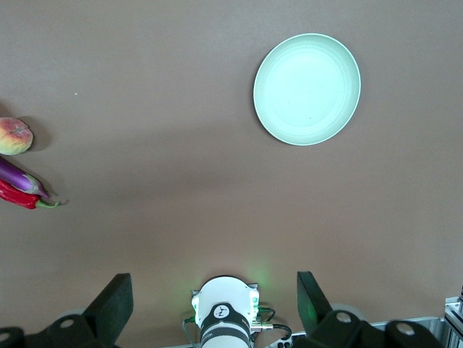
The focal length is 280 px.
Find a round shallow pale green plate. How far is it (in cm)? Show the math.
Pixel: (307, 88)
Endpoints: (306, 33), (306, 145)
Span in pixels = 145 - 33 = 112 px
True span ≈ 22.4 cm
Distance from the camera = focal length · true span / span in pixels = 280 · 22.4 / 112 = 56.0 cm
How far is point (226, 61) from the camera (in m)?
0.574
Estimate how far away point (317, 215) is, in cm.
69.8
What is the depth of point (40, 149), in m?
0.633
